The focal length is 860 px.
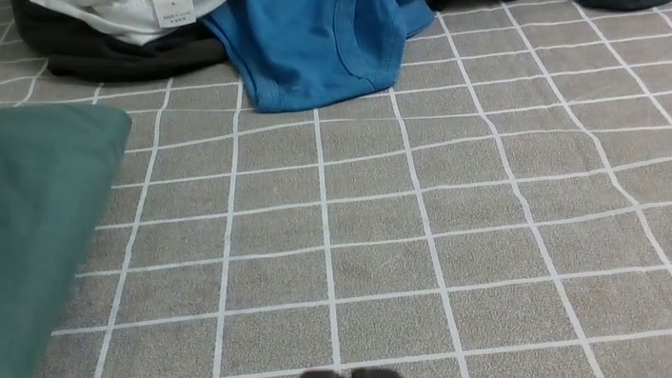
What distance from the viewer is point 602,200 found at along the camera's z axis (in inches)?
16.48

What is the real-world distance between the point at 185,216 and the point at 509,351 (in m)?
0.184

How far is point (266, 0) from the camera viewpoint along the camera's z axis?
1.920 feet

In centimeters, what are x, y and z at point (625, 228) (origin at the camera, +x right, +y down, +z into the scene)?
(13.3, 1.8, 39.9)

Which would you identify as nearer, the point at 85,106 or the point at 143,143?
the point at 85,106

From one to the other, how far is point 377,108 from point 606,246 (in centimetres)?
17.7

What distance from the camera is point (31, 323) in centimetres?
33.6

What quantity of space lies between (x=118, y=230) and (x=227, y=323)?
101 mm

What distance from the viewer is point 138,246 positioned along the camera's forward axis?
0.421m

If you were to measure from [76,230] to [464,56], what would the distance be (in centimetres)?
29.1

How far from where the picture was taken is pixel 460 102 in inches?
20.20

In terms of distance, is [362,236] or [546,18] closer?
[362,236]

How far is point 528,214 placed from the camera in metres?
0.415

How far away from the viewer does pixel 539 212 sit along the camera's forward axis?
1.363 ft

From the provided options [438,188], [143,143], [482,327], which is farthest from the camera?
[143,143]

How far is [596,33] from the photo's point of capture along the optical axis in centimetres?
57.7

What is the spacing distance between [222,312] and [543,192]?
6.71 inches

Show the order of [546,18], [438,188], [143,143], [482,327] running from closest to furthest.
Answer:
[482,327]
[438,188]
[143,143]
[546,18]

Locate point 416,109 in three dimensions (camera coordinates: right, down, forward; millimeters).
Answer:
(47, -47, 511)

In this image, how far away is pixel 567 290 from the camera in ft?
1.202

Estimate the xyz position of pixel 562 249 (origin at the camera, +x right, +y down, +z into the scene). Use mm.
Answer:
(102, 27, 390)

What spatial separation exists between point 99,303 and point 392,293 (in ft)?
0.430

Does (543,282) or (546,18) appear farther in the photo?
(546,18)
